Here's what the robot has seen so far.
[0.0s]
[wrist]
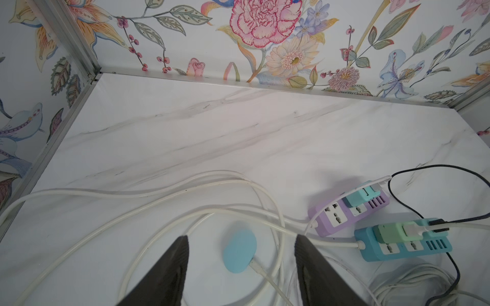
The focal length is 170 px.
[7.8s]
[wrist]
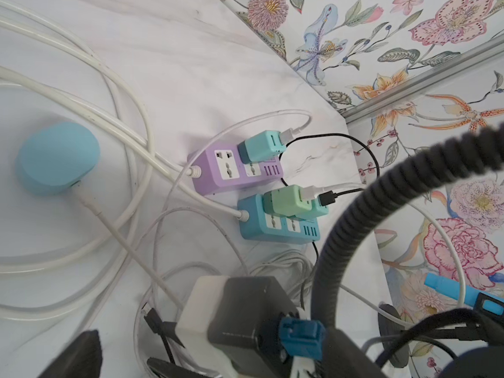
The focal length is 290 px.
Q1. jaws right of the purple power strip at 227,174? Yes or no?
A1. no

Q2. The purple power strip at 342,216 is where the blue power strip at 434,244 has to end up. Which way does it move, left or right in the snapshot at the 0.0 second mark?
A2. left

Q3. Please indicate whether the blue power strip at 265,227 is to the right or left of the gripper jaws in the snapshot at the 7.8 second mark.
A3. right

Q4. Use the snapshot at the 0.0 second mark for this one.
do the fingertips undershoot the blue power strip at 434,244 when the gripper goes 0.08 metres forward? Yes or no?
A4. yes

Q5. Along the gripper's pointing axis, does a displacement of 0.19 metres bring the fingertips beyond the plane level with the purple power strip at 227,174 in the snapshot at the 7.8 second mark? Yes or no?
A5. no

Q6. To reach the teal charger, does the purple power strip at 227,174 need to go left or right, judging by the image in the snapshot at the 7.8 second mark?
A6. left

